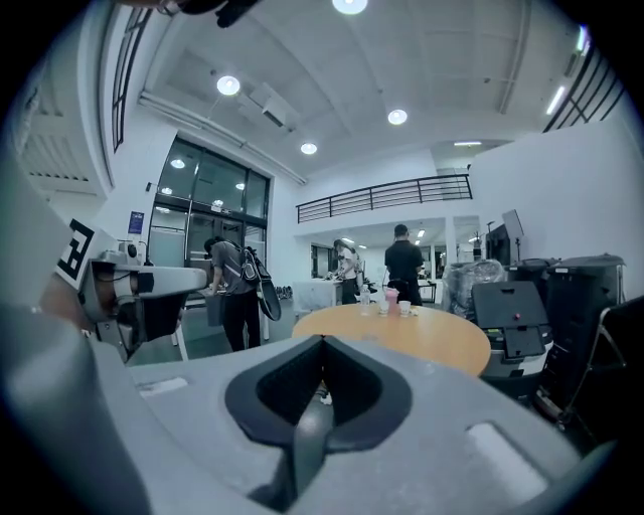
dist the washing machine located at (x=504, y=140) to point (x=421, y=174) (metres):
Not visible.
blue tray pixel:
Not in frame.
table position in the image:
(x=429, y=338)
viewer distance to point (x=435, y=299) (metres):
3.72
